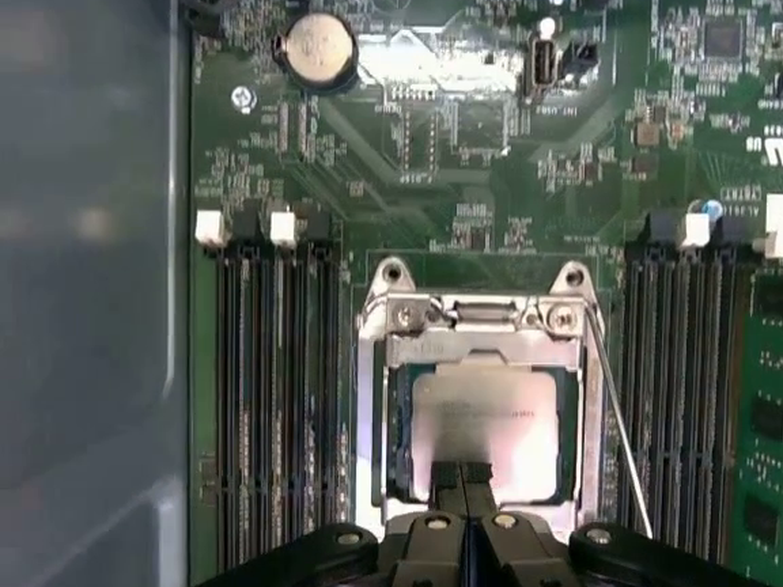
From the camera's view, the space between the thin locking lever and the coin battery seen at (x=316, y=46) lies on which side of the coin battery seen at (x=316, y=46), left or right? right
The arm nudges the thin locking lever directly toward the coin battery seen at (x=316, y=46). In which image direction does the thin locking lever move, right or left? left
